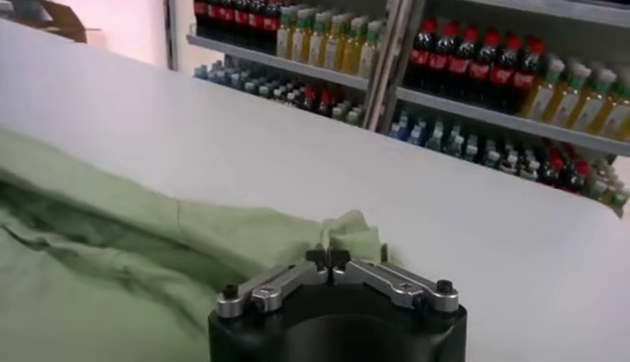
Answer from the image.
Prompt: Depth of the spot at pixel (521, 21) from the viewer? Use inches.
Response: I'd estimate 49.2 inches.

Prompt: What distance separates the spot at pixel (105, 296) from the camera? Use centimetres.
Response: 25.5 centimetres from the camera.

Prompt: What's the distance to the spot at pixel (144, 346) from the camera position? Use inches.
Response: Looks like 9.0 inches.

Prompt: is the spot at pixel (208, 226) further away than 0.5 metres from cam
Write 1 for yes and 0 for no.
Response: 0

